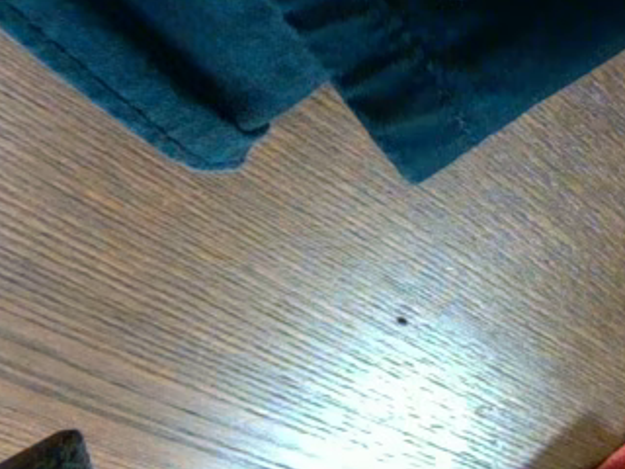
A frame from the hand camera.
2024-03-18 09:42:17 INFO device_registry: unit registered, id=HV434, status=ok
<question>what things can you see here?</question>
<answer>dark teal fabric, a wood-grain surface, a small dark speck, a bit of something red, a black tip at the edge</answer>
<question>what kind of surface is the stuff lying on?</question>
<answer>a brown wood-grain surface</answer>
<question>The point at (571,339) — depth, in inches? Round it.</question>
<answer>7</answer>
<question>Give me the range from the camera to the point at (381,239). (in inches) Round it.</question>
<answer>6</answer>
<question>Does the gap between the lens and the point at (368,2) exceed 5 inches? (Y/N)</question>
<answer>N</answer>
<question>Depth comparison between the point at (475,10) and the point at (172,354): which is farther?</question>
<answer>point at (172,354)</answer>
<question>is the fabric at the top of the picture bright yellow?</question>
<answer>no, the fabric at the top is dark teal blue.</answer>
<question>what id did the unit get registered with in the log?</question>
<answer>the unit was registered with id HV434.</answer>
